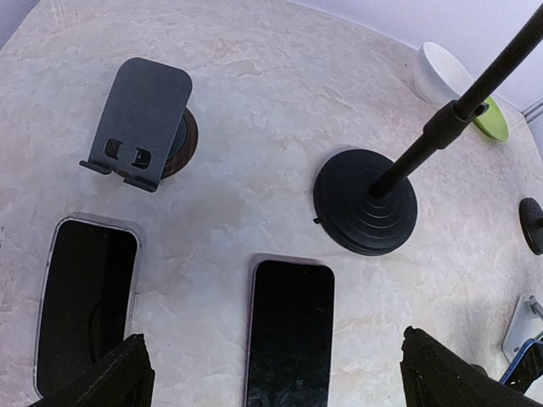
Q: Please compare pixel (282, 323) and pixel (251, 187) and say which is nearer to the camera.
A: pixel (282, 323)
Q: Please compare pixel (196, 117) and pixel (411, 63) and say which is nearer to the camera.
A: pixel (196, 117)
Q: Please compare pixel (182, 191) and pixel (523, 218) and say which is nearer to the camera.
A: pixel (182, 191)
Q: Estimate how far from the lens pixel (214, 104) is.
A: 29.3 cm
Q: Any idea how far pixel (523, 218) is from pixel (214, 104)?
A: 53.3 cm
